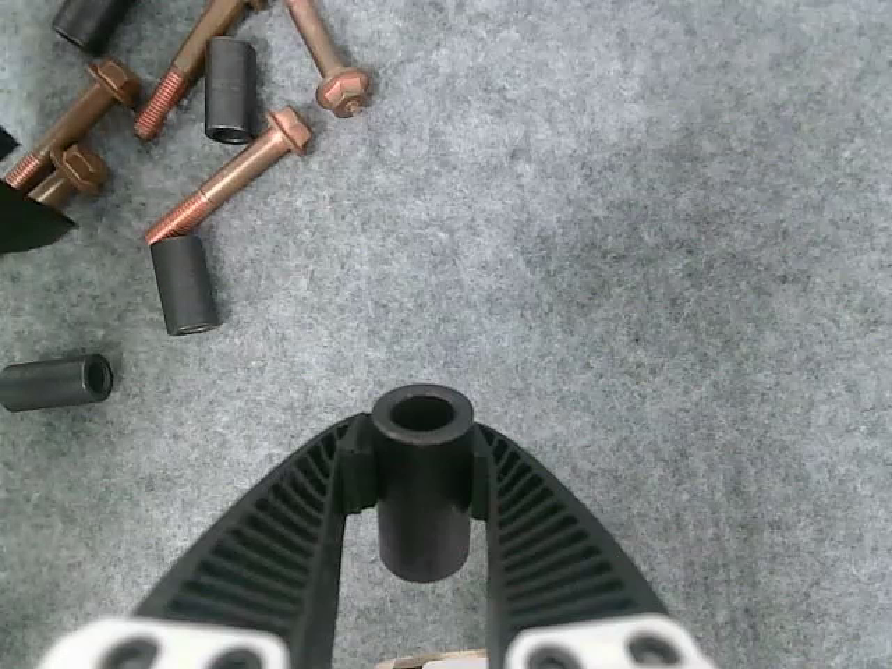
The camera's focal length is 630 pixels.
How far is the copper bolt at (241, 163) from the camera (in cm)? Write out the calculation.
Actual span ≈ 6.6 cm
Opposite edges: (159, 220), (303, 121)
Apparent span = √((303 − 159)² + (220 − 121)²) = 175 px
Depth = focal length × actual span / apparent span = 630 × 6.6 / 175 = 23.8 cm
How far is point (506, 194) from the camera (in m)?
0.237
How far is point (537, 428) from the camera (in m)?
0.233
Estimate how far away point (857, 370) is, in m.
0.227
